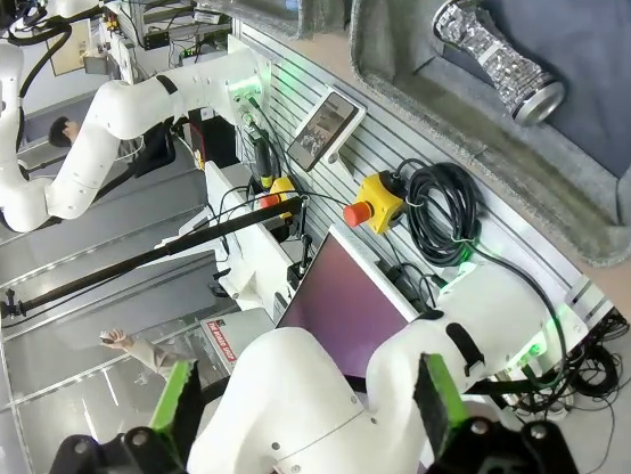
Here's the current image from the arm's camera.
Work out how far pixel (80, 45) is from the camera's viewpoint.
Roughly 2.4 m.
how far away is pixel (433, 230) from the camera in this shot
0.6 m, roughly.
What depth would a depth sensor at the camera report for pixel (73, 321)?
Roughly 2.9 m from the viewpoint.
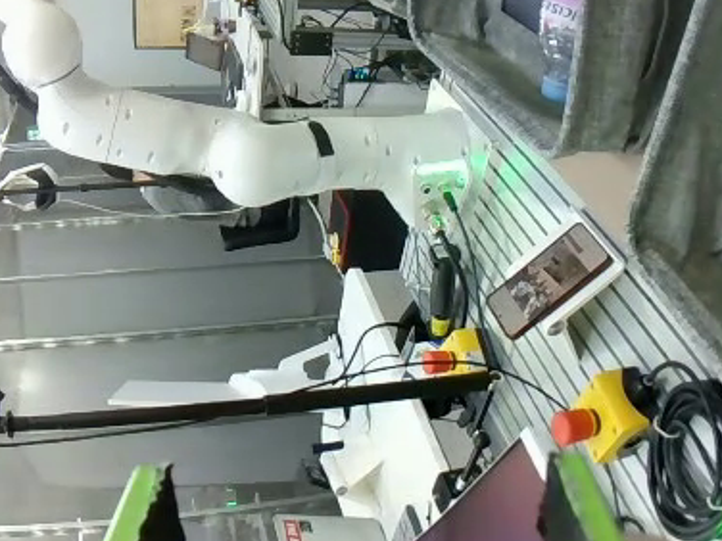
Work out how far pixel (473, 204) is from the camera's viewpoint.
Roughly 1.0 m.
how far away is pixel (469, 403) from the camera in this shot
1.1 m, roughly.
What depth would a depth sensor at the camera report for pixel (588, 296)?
Roughly 0.7 m from the viewpoint.
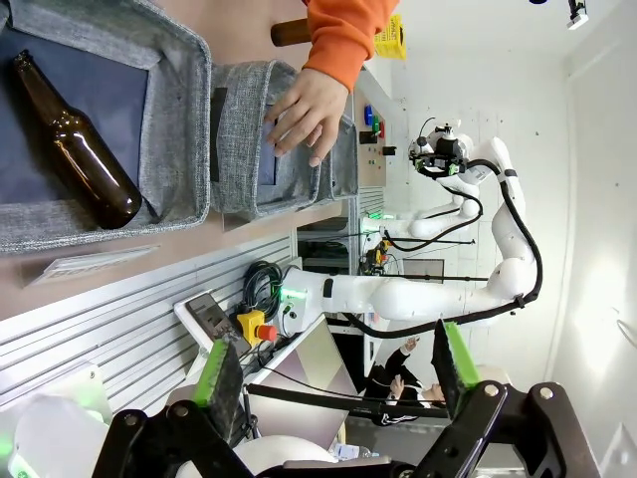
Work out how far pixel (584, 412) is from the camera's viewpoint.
Roughly 2.1 m.
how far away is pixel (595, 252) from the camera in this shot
2.4 m, roughly.
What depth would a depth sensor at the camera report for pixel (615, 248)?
Roughly 2.1 m from the viewpoint.
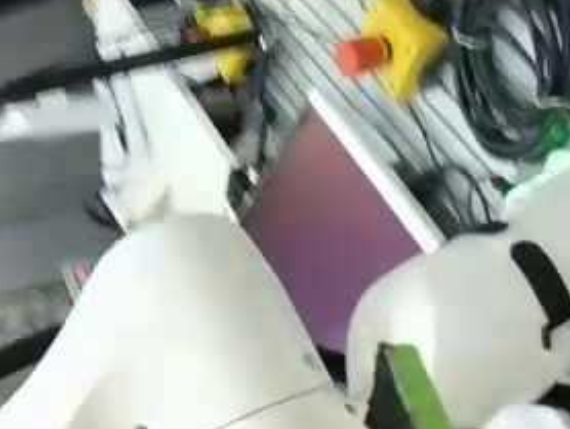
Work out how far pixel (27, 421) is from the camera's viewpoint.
Roughly 0.3 m.
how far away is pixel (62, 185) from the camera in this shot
3.6 m, roughly.
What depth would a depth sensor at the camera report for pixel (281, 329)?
Roughly 0.4 m from the viewpoint.
